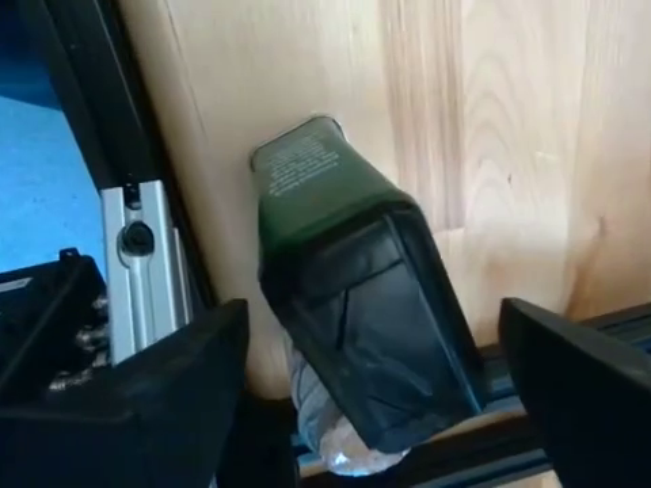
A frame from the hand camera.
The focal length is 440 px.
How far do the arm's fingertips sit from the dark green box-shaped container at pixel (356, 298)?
0.034 m
